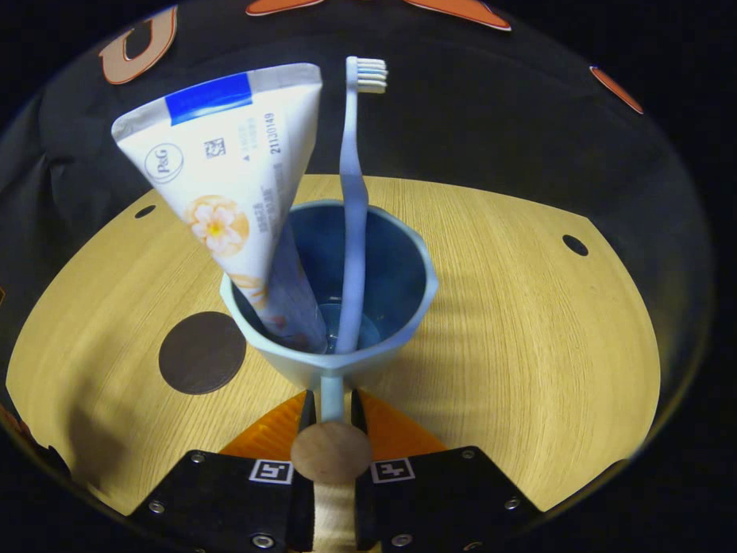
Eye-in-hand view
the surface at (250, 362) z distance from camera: 6.0 inches
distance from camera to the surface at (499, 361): 6.2 inches
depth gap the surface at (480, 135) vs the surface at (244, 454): 9.4 inches
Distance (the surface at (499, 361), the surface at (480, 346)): 0.8 inches
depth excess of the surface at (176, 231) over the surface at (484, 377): 4.4 inches
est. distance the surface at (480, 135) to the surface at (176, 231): 18.1 inches
